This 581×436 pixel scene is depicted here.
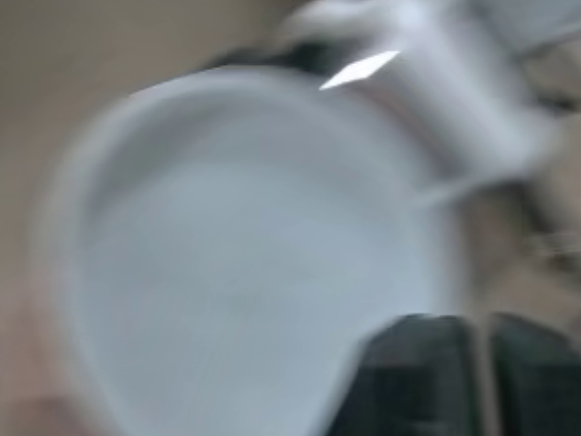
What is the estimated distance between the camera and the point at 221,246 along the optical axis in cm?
12.7

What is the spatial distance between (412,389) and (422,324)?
1.7cm

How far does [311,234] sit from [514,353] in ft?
0.19

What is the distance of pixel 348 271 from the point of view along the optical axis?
0.13 m

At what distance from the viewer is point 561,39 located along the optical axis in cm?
21.6

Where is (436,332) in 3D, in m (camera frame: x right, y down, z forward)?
(0.016, 0.012, 0.085)

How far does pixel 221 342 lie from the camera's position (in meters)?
0.12

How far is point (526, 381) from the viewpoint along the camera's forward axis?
0.07 meters

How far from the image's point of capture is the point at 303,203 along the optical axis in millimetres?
132

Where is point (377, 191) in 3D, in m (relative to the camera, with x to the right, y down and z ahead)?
(0.015, -0.004, 0.137)

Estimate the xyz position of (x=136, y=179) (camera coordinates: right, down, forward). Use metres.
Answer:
(-0.022, -0.006, 0.122)

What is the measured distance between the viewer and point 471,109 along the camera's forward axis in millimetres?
181

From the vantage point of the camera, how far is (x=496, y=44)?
196 mm

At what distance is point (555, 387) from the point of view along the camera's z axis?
2.86 inches

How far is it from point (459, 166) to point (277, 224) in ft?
0.24

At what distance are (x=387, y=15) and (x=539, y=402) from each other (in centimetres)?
12.6
